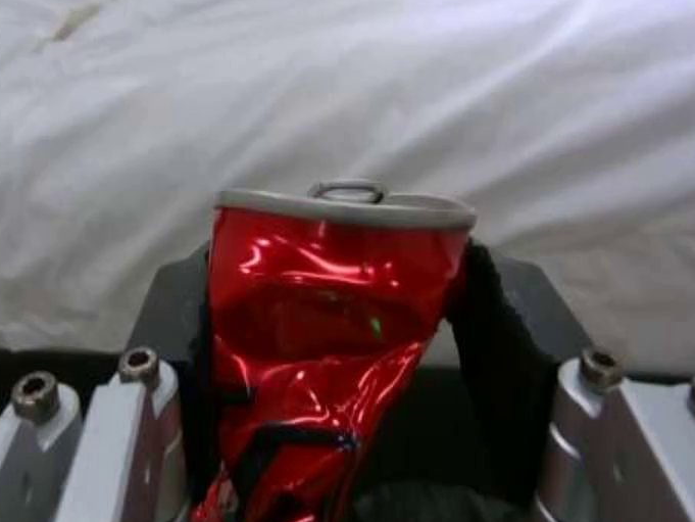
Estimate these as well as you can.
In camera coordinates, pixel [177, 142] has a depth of 0.434 m.
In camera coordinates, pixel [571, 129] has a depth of 0.349 m.
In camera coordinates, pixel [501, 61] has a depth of 0.375 m.
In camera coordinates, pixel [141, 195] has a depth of 0.445 m.
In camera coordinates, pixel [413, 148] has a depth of 0.371 m.
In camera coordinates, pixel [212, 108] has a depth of 0.426 m.
